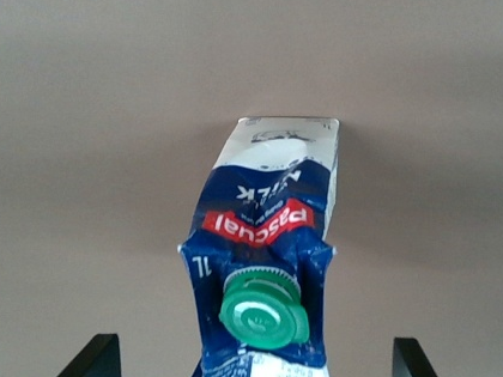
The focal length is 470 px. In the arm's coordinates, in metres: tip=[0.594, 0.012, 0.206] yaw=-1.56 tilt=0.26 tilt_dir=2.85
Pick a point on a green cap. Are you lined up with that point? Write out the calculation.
Green cap: pixel (262, 312)
Going straight down, the gripper lands at: (264, 329)
Offset right in the picture ≈ -0.001 m
Offset up in the picture ≈ 0.008 m
Picture right, in the arm's axes = (cos(yaw), sin(yaw)) = (cos(-1.56), sin(-1.56)) = (0.011, -1.000)
Picture up, in the arm's axes = (-sin(yaw), cos(yaw)) = (1.000, 0.011)
Move = offset right × picture right + offset up × picture up = -0.001 × (0.011, -1.000) + 0.008 × (1.000, 0.011) = (0.008, 0.001) m
New position = tip + move = (0.594, 0.012) + (0.008, 0.001) = (0.602, 0.013) m
Length of the move = √(0.008² + 0.001²) = 0.008 m
Lined up (within 0.02 m)? 0.008 < 0.02, so yes
